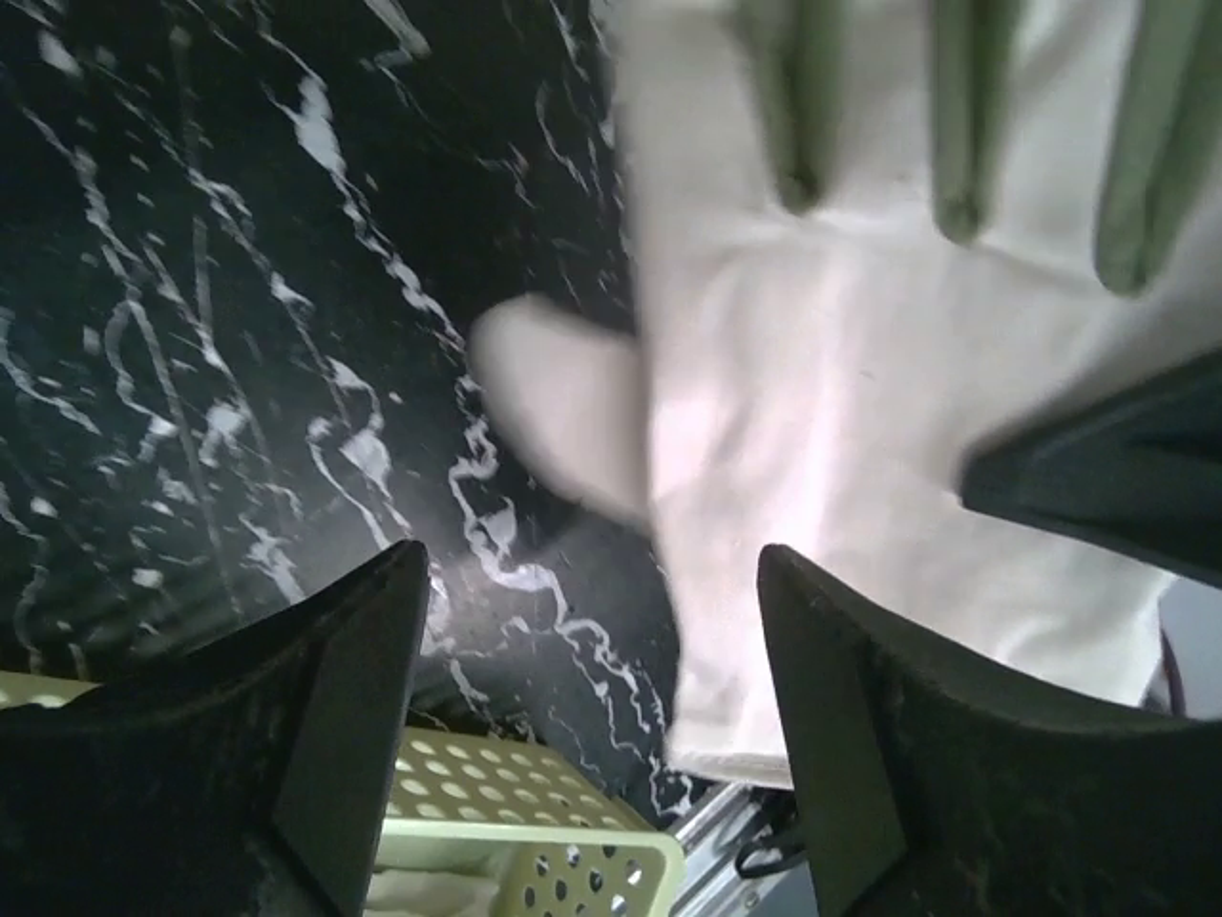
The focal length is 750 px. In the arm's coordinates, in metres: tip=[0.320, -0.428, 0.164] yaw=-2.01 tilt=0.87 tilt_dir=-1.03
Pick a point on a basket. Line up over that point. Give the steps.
Basket: at (499, 810)
Spot straight below the gripper: (374, 455)
Offset right in the picture ~ 0.016 m
Offset up in the picture ~ -0.113 m
Picture right, in the arm's axes = (cos(yaw), sin(yaw)) = (cos(-2.01), sin(-2.01)) = (-0.425, -0.905)
Picture up, in the arm's axes = (-sin(yaw), cos(yaw)) = (0.905, -0.425)
Move = offset right * picture right + offset up * picture up = 0.016 * (-0.425, -0.905) + (-0.113) * (0.905, -0.425) = (-0.109, 0.034) m
Goal = tip + move = (0.320, -0.428) + (-0.109, 0.034) = (0.211, -0.394) m
Distance to move = sqrt((-0.109)**2 + 0.034**2) = 0.114 m
Already lined up (within 0.02 m)? 0.114 >= 0.02, so no
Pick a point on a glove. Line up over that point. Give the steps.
Glove: at (995, 256)
Spot straight below the gripper: (374, 455)
Offset right in the picture ~ 0.084 m
Offset up in the picture ~ 0.061 m
Picture right, in the arm's axes = (cos(yaw), sin(yaw)) = (cos(-2.01), sin(-2.01)) = (-0.425, -0.905)
Picture up, in the arm's axes = (-sin(yaw), cos(yaw)) = (0.905, -0.425)
Move = offset right * picture right + offset up * picture up = 0.084 * (-0.425, -0.905) + 0.061 * (0.905, -0.425) = (0.020, -0.102) m
Goal = tip + move = (0.320, -0.428) + (0.020, -0.102) = (0.340, -0.530) m
Distance to move = sqrt(0.020**2 + (-0.102)**2) = 0.104 m
Already lined up (within 0.02 m)? 0.104 >= 0.02, so no
